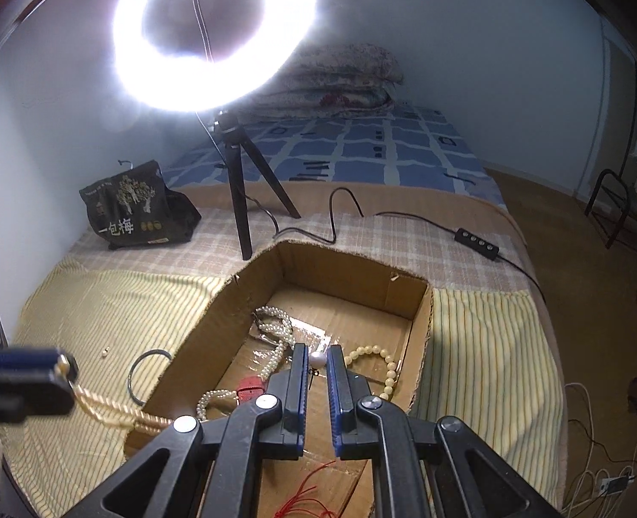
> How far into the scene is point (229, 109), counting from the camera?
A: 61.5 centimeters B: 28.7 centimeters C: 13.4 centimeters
B
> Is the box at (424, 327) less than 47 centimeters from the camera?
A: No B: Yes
B
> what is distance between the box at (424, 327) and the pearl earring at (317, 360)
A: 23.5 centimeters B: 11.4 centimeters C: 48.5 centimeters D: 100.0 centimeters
B
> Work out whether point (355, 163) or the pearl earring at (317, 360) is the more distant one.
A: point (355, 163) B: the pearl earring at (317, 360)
A
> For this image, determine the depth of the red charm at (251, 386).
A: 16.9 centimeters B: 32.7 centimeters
A
